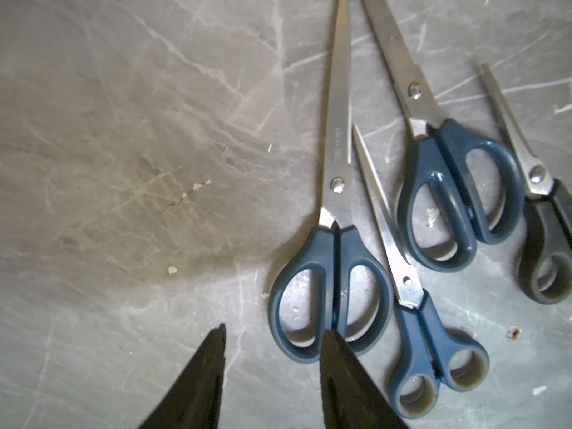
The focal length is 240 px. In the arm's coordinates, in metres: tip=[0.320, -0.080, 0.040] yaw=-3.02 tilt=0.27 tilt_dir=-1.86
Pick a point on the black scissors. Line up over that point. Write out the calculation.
Black scissors: pixel (543, 210)
Spot straight below the gripper: (262, 294)
Gap right in the image ~ 0.152 m
Gap up in the image ~ 0.040 m
Image right, in the arm's axes = (cos(yaw), sin(yaw)) = (cos(-3.02), sin(-3.02)) = (-0.993, -0.121)
Image up, in the arm's axes = (-sin(yaw), cos(yaw)) = (0.121, -0.993)
Move = gap right * image right + gap up * image up = 0.152 * (-0.993, -0.121) + 0.040 * (0.121, -0.993) = (-0.146, -0.058) m
New position = tip + move = (0.320, -0.080) + (-0.146, -0.058) = (0.174, -0.138) m
Length of the move = sqrt((-0.146)**2 + (-0.058)**2) = 0.157 m
Lined up to begin with (within 0.02 m)? 0.157 >= 0.02, so no
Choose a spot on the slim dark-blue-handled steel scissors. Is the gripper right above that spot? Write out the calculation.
Slim dark-blue-handled steel scissors: pixel (443, 143)
Spot straight below the gripper: (262, 294)
Gap right in the image ~ 0.086 m
Gap up in the image ~ 0.073 m
Image right, in the arm's axes = (cos(yaw), sin(yaw)) = (cos(-3.02), sin(-3.02)) = (-0.993, -0.121)
Image up, in the arm's axes = (-sin(yaw), cos(yaw)) = (0.121, -0.993)
Move = gap right * image right + gap up * image up = 0.086 * (-0.993, -0.121) + 0.073 * (0.121, -0.993) = (-0.077, -0.083) m
New position = tip + move = (0.320, -0.080) + (-0.077, -0.083) = (0.243, -0.163) m
Length of the move = sqrt((-0.077)**2 + (-0.083)**2) = 0.113 m
Lined up (within 0.02 m)? 0.113 >= 0.02, so no
